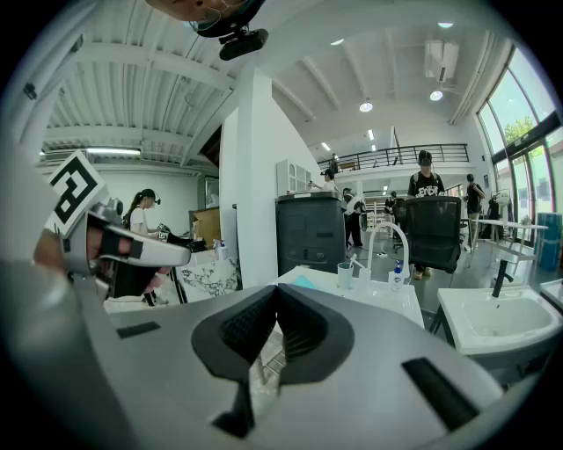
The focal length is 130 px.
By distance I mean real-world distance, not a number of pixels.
The distance of point (312, 148) from point (357, 163) is about 223cm.
Of point (312, 148) and point (356, 163), the shallower in depth is point (356, 163).
The distance between the lens and point (391, 143) is 396cm.
Along the camera's viewing axis, point (172, 183) is 312cm out.
The direct distance between point (188, 237) and point (391, 143) works out to 709cm.
Of point (357, 163) and point (188, 237), the lower depth value goes to point (188, 237).
Point (218, 286) is at a depth of 100cm.
